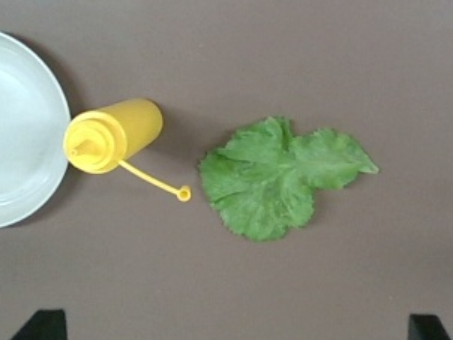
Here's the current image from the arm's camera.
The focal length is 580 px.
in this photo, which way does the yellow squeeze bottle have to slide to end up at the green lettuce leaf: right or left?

right

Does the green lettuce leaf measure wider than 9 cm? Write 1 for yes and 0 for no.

1

